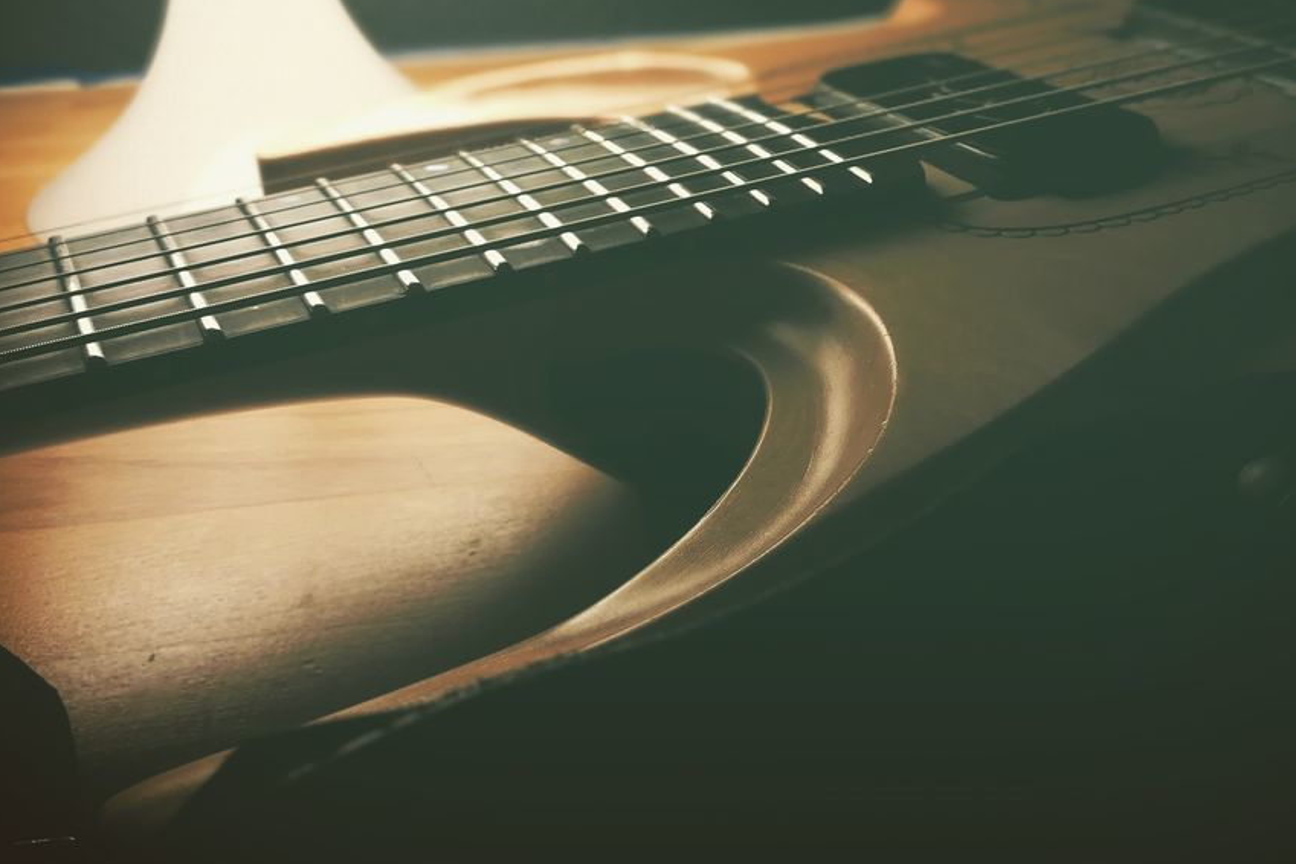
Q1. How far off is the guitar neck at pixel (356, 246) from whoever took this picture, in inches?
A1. 11.9 inches

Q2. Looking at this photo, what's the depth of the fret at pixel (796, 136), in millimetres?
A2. 351 millimetres

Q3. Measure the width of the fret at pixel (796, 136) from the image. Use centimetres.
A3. 0.2 centimetres

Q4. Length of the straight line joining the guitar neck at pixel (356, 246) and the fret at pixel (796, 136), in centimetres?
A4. 10.0 centimetres

